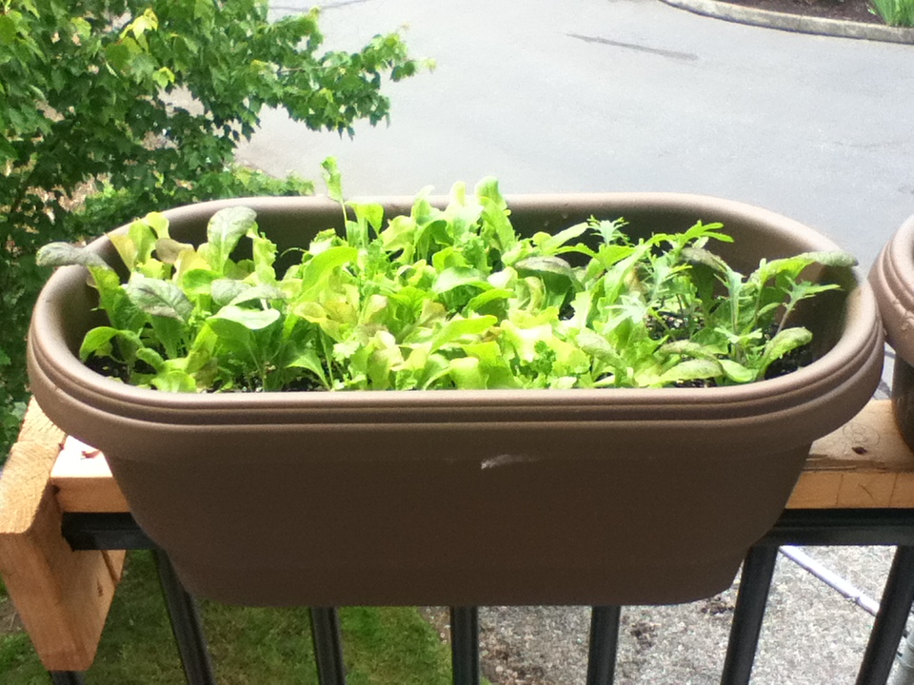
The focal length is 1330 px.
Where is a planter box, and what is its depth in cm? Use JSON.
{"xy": [464, 451], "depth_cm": 93.6}
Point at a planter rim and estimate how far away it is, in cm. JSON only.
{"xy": [468, 399], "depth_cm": 91.9}
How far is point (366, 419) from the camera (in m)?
0.925
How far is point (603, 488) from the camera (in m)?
0.973
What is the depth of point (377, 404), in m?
0.920
